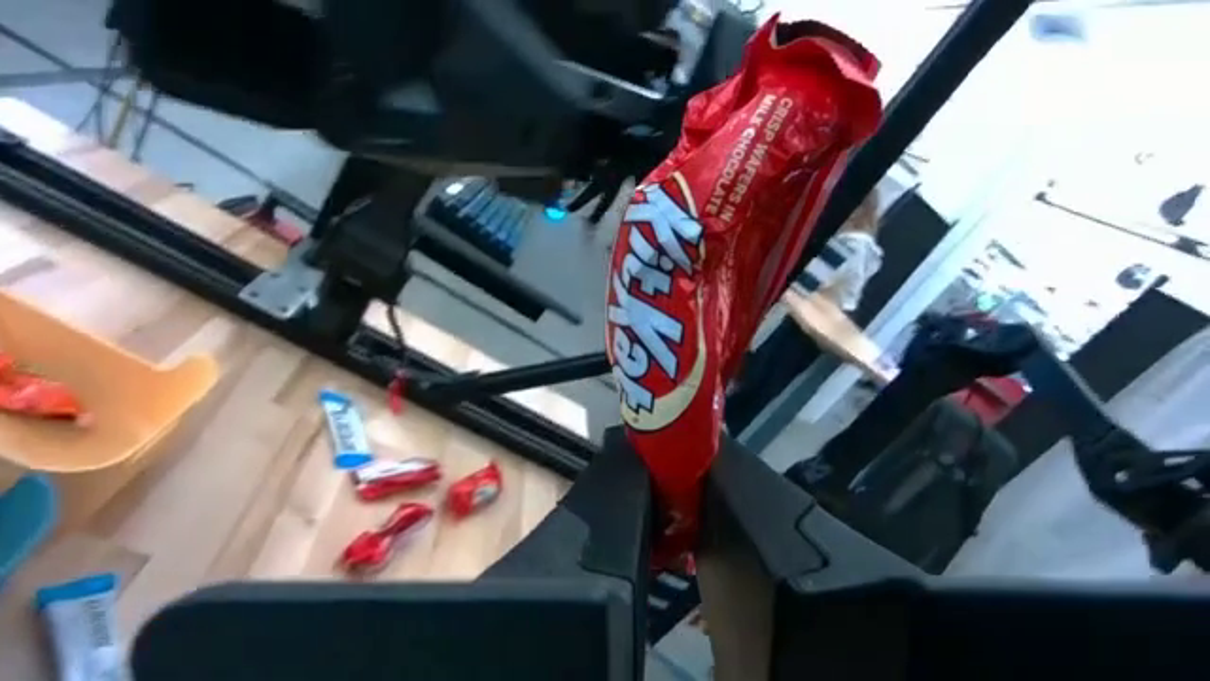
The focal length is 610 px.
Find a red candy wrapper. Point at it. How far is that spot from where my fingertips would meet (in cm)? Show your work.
Where the fingertips would meet: at (667, 453), depth ~ 11.0 cm
Red candy wrapper: at (725, 207), depth ~ 8.0 cm
Ahead = object depth - fingertip depth = 8.0 - 11.0 = -3.0 cm
Right of the fingertips ~ 0.5 cm
Down from the fingertips ~ -3.7 cm
Total distance = sqrt(ahead**2 + right**2 + down**2) = sqrt((-3.0)**2 + 0.5**2 + (-3.7)**2) = 4.8 cm
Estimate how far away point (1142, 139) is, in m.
3.098
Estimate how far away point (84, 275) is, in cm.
53.4
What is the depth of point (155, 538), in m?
0.399
